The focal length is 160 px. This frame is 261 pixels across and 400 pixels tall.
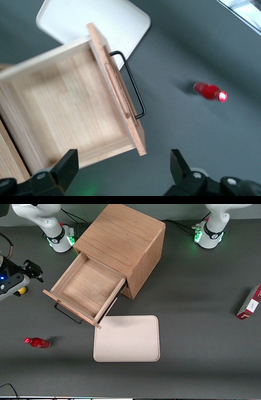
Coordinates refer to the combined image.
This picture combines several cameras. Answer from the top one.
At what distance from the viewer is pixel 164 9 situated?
57.9 cm

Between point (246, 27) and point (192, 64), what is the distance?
229mm

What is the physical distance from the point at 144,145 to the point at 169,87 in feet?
1.015

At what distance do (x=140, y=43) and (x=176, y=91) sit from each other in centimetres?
23.4

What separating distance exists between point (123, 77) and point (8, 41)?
0.496m

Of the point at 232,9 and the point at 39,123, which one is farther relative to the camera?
the point at 232,9

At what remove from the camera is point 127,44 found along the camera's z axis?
0.606 meters

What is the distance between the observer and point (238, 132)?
2.089 ft

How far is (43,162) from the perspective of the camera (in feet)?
1.463

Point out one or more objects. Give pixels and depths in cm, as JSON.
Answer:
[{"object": "drawer", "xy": [69, 110], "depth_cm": 44.8}]

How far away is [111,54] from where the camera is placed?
360mm

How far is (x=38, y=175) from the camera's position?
3.87 inches

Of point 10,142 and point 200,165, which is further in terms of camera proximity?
point 200,165

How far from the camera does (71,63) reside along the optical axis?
0.427 meters

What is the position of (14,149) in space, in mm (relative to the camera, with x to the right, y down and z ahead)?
(-262, 114, 345)

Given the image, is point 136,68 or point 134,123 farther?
point 136,68

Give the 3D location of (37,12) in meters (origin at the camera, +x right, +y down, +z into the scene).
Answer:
(-0.373, -0.336, 0.610)

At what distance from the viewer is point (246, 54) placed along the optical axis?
0.586 metres
